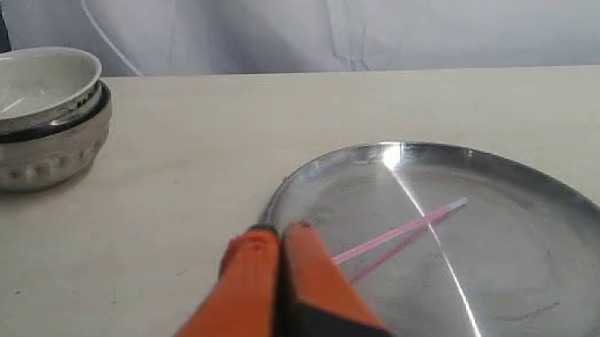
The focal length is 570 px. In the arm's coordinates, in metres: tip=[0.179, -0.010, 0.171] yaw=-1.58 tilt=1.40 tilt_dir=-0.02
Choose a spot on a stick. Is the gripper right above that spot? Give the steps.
Stick: at (404, 231)
Spot straight below the gripper: below the picture
Gap right in the picture ≈ 0.111 m
Gap up in the picture ≈ 0.243 m
Picture right, in the arm's axes = (cos(yaw), sin(yaw)) = (cos(-1.58), sin(-1.58)) = (-0.009, -1.000)
Picture up, in the arm's axes = (-sin(yaw), cos(yaw)) = (1.000, -0.009)
Move = gap right × picture right + gap up × picture up = 0.111 × (-0.009, -1.000) + 0.243 × (1.000, -0.009) = (0.242, -0.113) m
New position = tip + move = (0.179, -0.010) + (0.242, -0.113) = (0.421, -0.123) m
Length of the move = √(0.242² + (-0.113)²) = 0.267 m
Lined up (within 0.02 m)? 0.267 ≥ 0.02, so no
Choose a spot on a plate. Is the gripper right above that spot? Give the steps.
Plate: at (553, 324)
Spot straight below the gripper: below the picture
Gap right in the picture ≈ 0.184 m
Gap up in the picture ≈ 0.154 m
Picture right, in the arm's axes = (cos(yaw), sin(yaw)) = (cos(-1.58), sin(-1.58)) = (-0.009, -1.000)
Picture up, in the arm's axes = (-sin(yaw), cos(yaw)) = (1.000, -0.009)
Move = gap right × picture right + gap up × picture up = 0.184 × (-0.009, -1.000) + 0.154 × (1.000, -0.009) = (0.152, -0.185) m
New position = tip + move = (0.179, -0.010) + (0.152, -0.185) = (0.331, -0.195) m
Length of the move = √(0.152² + (-0.185)²) = 0.239 m
Lined up (within 0.02 m)? 0.239 ≥ 0.02, so no
